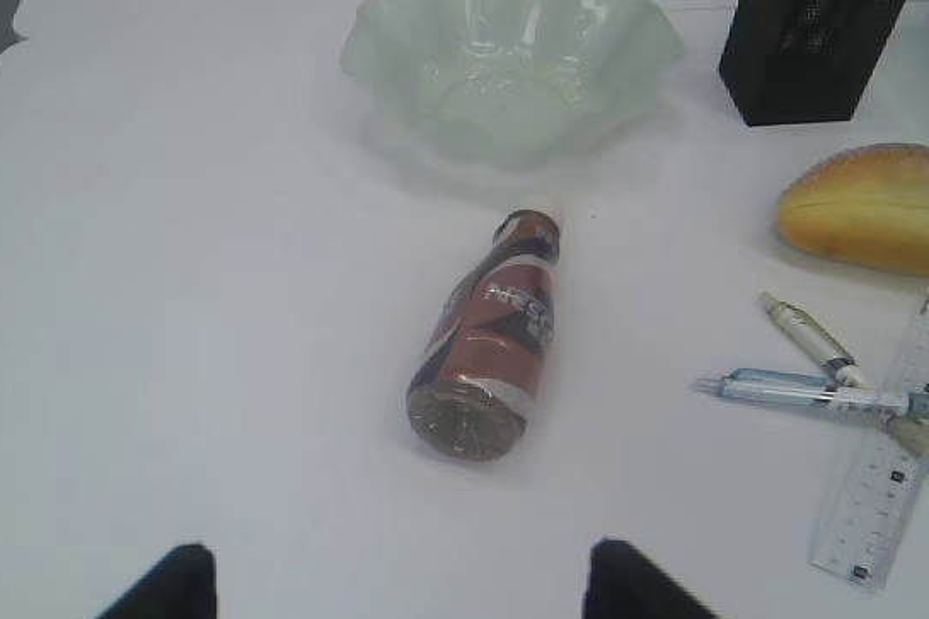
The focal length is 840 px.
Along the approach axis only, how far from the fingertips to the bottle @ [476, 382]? 0.244 meters
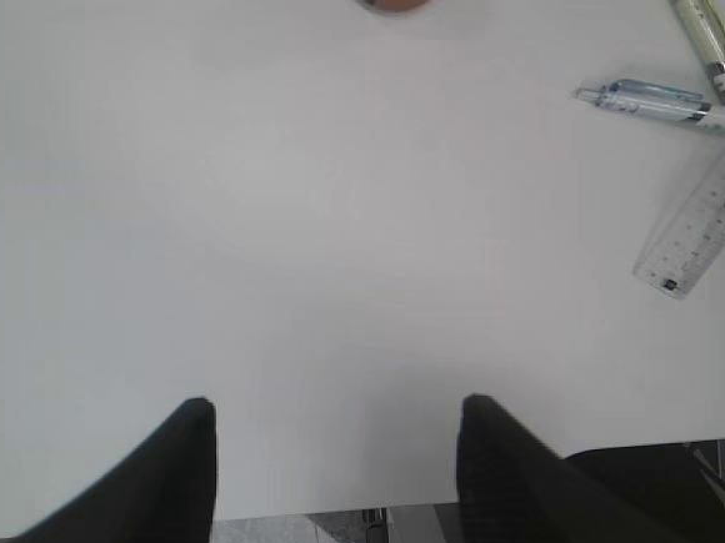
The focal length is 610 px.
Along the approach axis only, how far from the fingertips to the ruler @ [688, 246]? 0.218 meters
